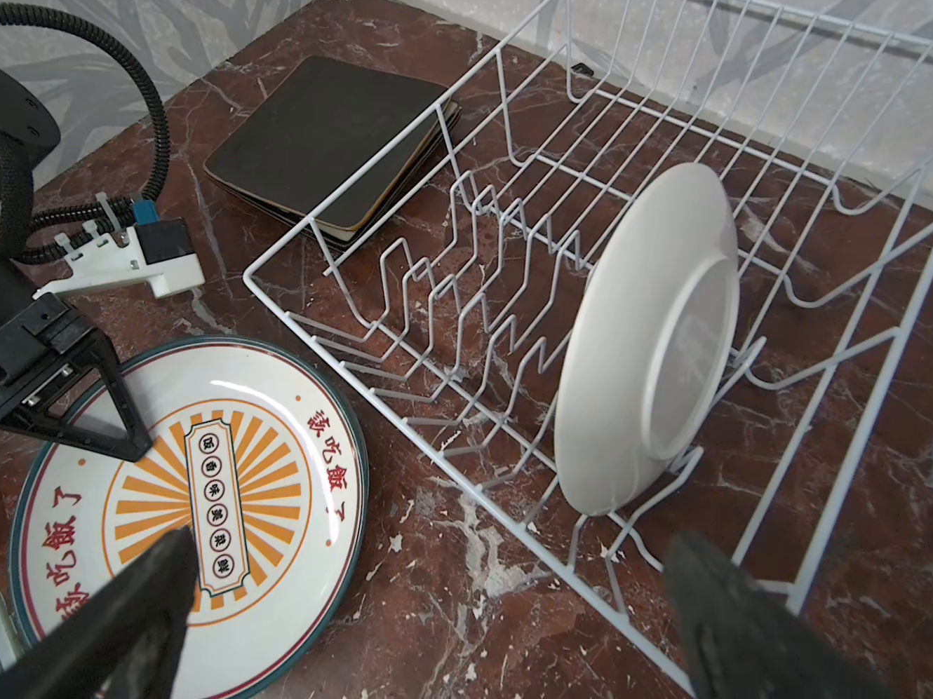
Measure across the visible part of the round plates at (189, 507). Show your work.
Actual size ~ 21.8 cm
Edge pixels: (45, 448), (350, 574)
Size in pixels = sqrt((350 - 45)**2 + (574 - 448)**2) = 330 px
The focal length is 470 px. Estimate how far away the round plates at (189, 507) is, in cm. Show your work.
Distance = focal length * actual size / size in pixels = 470 * 21.8 / 330 = 31.0 cm
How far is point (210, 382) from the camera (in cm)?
36.6
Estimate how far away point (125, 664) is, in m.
0.074
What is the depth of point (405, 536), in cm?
33.3
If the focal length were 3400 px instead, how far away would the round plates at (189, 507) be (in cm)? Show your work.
Distance = focal length * actual size / size in pixels = 3400 * 21.8 / 330 = 224.6 cm
